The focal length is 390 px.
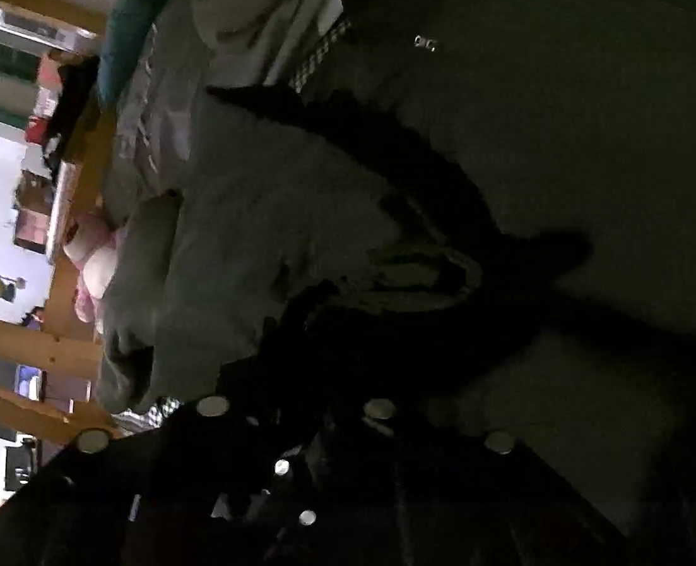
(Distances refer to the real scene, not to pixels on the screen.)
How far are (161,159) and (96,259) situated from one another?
297 millimetres

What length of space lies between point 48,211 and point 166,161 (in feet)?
4.384

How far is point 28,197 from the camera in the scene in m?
1.352

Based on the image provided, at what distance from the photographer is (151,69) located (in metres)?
0.670

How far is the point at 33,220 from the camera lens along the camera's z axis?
1346mm

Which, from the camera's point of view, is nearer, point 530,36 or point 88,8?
point 530,36

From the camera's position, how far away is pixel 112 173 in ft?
2.562

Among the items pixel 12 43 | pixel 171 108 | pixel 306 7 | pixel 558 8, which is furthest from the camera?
pixel 12 43

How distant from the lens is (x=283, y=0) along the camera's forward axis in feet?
1.275

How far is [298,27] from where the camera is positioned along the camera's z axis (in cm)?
41.1

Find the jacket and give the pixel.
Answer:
(582, 115)

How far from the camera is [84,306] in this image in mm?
784

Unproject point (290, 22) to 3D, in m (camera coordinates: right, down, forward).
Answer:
(-0.064, -0.325, 0.407)

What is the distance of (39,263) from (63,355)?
54.98 inches

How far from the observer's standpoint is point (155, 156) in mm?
632

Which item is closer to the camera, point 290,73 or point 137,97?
point 290,73

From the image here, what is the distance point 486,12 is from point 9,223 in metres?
2.394

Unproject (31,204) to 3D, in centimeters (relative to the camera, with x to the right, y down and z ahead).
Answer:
(-146.7, -32.8, 134.7)
